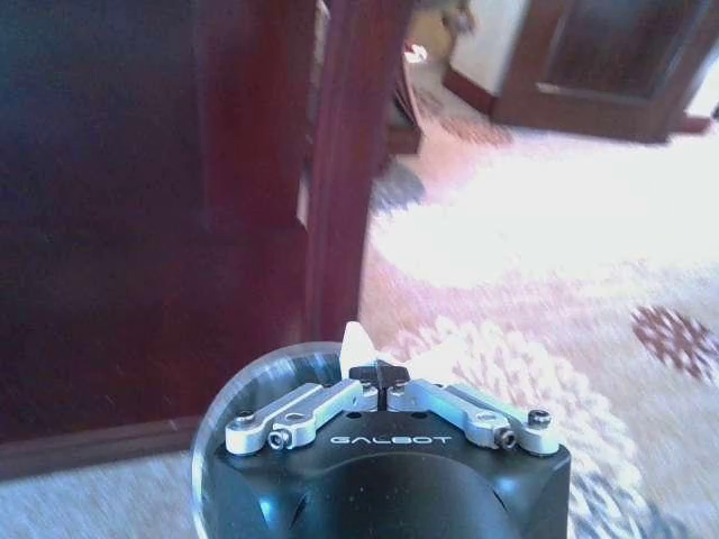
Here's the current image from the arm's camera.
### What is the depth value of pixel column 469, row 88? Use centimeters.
193.9

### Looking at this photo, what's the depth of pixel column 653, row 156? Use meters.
1.807

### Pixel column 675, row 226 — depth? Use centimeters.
134.1

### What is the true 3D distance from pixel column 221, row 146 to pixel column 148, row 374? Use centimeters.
38.9

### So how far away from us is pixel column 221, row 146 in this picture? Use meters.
0.747

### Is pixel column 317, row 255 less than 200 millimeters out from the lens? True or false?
false

